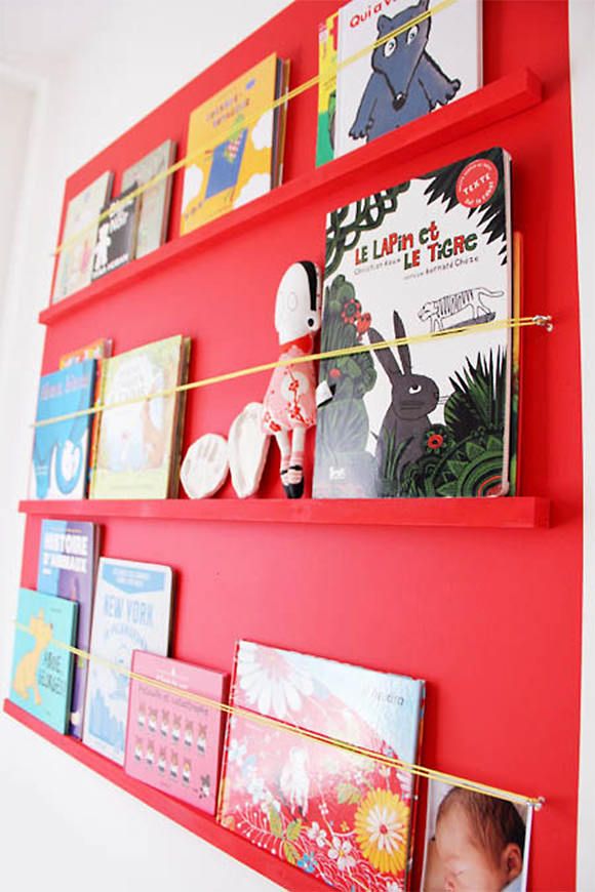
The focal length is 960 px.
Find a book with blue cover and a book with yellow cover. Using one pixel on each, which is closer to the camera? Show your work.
Book with blue cover: at (72, 585), depth: about 135.8 cm
Book with yellow cover: at (233, 146), depth: about 120.1 cm
Compare the depths: 120.1 < 135.8
Closer: book with yellow cover
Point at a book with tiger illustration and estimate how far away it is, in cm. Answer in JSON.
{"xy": [436, 373], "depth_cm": 90.0}
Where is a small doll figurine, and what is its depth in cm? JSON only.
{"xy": [298, 377], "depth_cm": 101.3}
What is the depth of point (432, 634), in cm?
90.3
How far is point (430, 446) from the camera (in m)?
0.894
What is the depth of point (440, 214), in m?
0.921
